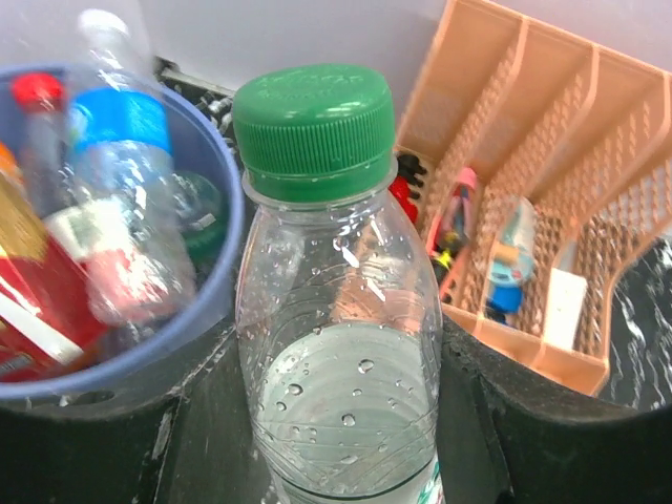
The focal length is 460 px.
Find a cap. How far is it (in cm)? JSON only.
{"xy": [314, 123], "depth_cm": 8.6}
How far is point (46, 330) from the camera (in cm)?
27.2
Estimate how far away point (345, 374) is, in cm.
10.6
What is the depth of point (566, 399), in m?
0.071
